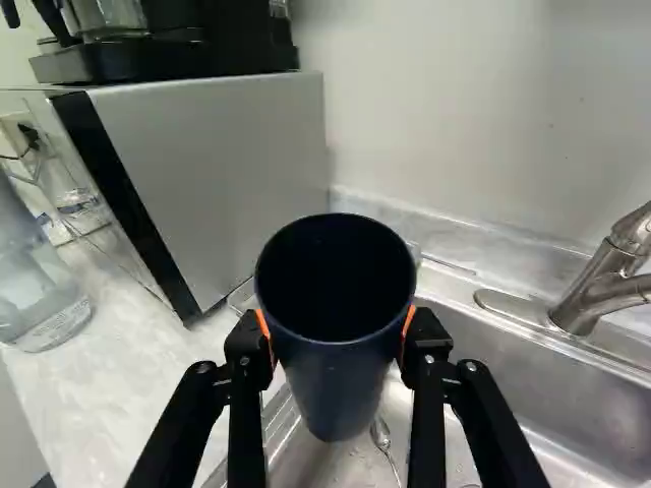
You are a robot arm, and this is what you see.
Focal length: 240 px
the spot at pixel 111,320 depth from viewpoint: 16.0 inches
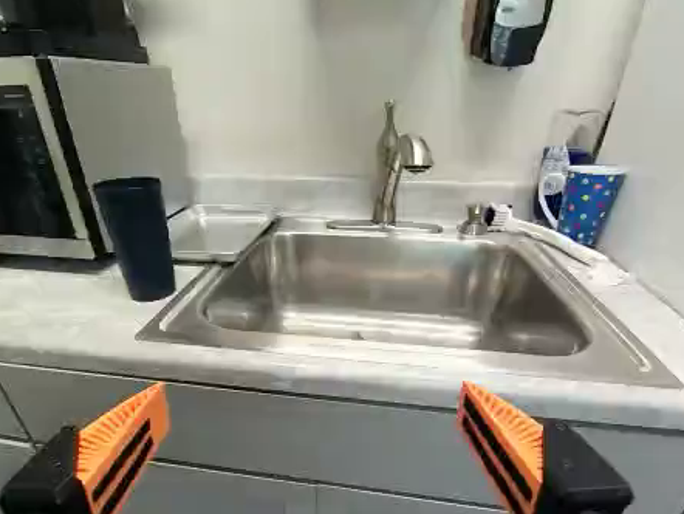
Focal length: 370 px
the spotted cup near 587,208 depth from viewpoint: 29.4 inches
